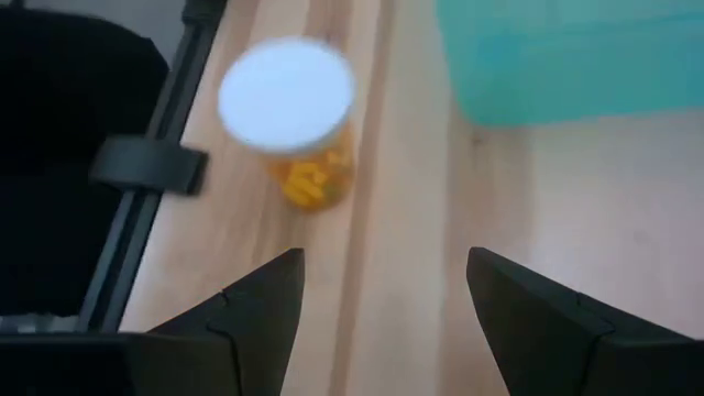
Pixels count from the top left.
**How broad is the white cap?**
about 4.4 cm

